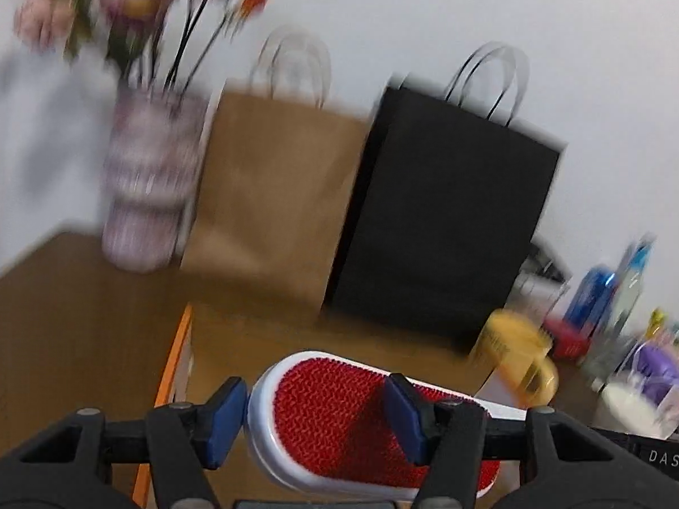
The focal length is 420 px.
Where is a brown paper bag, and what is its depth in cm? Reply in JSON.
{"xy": [269, 188], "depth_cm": 54.8}
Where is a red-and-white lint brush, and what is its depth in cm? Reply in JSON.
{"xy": [343, 431], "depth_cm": 13.2}
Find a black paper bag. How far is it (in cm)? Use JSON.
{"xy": [439, 222], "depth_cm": 53.1}
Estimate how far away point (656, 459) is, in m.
0.149
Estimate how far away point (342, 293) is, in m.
0.565
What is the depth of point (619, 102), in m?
0.556
